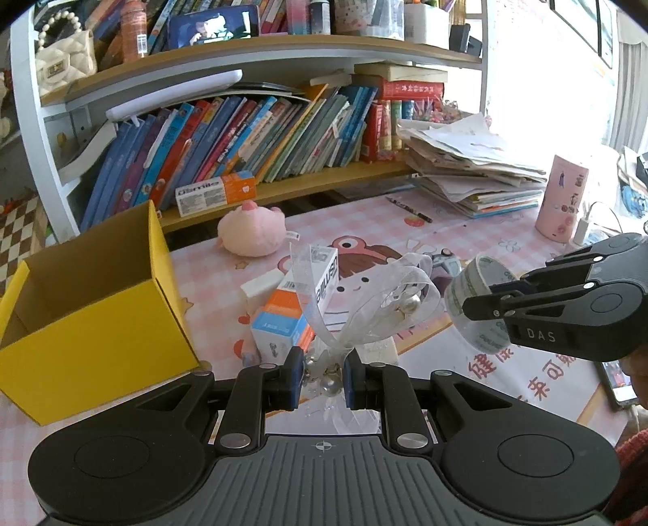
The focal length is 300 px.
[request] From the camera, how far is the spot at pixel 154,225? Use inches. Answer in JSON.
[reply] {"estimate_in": 12.6}
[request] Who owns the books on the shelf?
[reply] The photo doesn't show who owns the books, so I can't tell.
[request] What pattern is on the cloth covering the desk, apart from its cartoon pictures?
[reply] Pink and white checks
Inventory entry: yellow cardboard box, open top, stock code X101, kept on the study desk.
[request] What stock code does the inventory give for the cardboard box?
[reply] The stock code given for the box is X101.
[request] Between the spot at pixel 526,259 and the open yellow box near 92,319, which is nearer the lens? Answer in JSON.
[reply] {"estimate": "open yellow box near 92,319"}
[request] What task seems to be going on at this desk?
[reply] Tidying a cluttered desk
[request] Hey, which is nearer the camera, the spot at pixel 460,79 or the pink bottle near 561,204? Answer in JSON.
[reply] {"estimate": "pink bottle near 561,204"}
